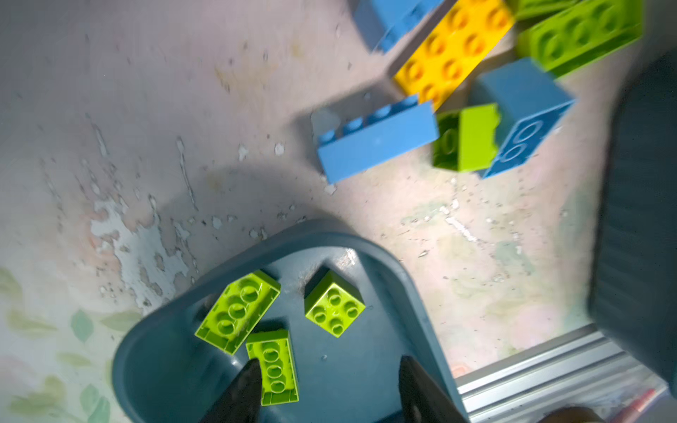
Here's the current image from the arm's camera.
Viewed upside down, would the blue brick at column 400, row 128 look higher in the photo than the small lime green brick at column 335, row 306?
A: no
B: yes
A: no
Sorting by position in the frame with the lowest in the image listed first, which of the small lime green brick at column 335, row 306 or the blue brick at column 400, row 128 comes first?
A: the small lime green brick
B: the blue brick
A: the small lime green brick
